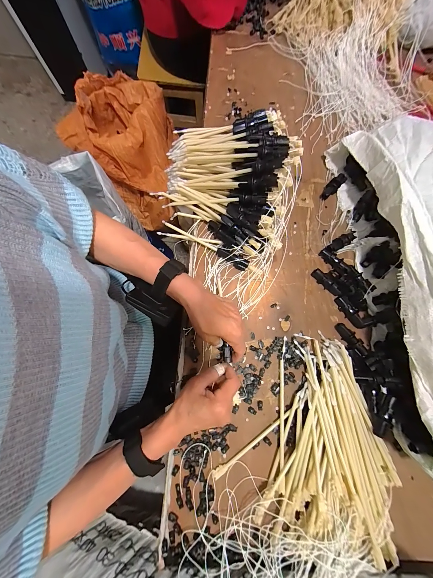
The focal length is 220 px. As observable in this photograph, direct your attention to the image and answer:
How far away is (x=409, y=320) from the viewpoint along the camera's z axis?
321 mm

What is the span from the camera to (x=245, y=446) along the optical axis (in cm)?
36.8

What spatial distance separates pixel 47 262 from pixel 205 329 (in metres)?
0.193

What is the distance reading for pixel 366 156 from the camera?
397 mm

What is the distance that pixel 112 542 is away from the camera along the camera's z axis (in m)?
0.402

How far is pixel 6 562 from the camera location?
0.688ft

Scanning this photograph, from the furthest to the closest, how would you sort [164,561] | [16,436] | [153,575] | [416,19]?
[416,19]
[153,575]
[164,561]
[16,436]

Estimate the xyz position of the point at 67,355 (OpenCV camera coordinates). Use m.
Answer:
(-0.132, 0.059, 0.191)

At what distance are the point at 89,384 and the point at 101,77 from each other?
93.4 centimetres

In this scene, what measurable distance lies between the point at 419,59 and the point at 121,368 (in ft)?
3.171

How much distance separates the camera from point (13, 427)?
0.510ft

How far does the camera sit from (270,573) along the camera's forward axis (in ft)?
0.995

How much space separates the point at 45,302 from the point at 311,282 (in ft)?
1.390

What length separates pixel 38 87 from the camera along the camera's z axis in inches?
48.46

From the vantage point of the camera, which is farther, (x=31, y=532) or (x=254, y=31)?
(x=254, y=31)

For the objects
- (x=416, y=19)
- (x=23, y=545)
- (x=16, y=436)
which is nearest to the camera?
(x=16, y=436)

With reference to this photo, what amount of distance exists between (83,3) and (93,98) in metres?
0.419

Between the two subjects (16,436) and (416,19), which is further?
(416,19)

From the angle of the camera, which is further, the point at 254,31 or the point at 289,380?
the point at 254,31

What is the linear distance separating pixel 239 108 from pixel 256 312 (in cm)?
46.7

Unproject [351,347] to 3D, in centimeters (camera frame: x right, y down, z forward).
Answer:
(25.0, 10.8, 40.2)

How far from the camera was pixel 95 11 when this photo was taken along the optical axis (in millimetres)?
780

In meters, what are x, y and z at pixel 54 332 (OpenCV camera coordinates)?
(-0.137, 0.037, 0.182)
